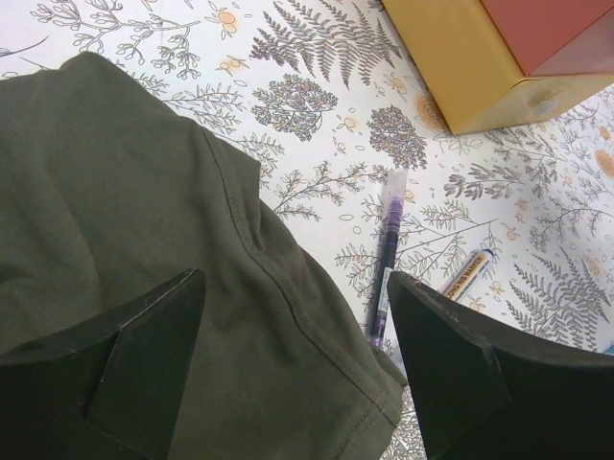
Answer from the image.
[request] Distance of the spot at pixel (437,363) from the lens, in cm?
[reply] 9.8 cm
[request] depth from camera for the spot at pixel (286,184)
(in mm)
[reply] 249 mm
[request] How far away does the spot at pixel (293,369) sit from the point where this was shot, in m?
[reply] 0.176 m
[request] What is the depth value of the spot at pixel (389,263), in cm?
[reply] 24.8 cm
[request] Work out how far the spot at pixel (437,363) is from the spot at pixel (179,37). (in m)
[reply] 0.261 m
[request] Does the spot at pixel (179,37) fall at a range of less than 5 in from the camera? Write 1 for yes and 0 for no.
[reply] 0
